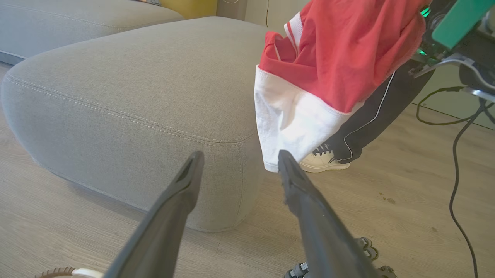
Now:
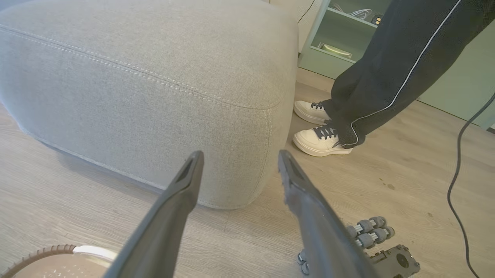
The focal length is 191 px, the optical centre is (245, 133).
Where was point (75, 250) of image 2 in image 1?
[73, 272]
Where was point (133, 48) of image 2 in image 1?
[121, 94]
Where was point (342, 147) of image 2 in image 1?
[338, 162]
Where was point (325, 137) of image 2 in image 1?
[320, 153]
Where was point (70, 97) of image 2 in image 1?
[72, 137]
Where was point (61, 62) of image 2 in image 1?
[63, 110]
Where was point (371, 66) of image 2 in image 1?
hidden
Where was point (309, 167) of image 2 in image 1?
hidden
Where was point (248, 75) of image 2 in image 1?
[222, 111]
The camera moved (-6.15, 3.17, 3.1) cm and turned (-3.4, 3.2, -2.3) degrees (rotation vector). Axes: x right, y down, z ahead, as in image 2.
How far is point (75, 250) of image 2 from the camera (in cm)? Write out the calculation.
Match in image 1: (73, 272)
Lens distortion: too large to triangulate
Estimated depth ≈ 24.0 cm
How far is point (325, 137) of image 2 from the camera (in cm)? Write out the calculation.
Match in image 1: (320, 153)
Lens distortion: small
Corrected for the turn = (320, 153) rotated by (3.4, -3.2, 2.3) degrees = (307, 144)
Parallax in x = 307 − 325 = -18 px
Pixels from centre = 307 − 245 = 62 px
Depth = (focal length × move right − pixels from centre × move ahead) ÷ parallax = (191 × (-6.15) − 62 × 3.1) ÷ (-18) = (-1174.65 − 192.2) ÷ (-18) = -1366.85 ÷ (-18) = 75.9 cm
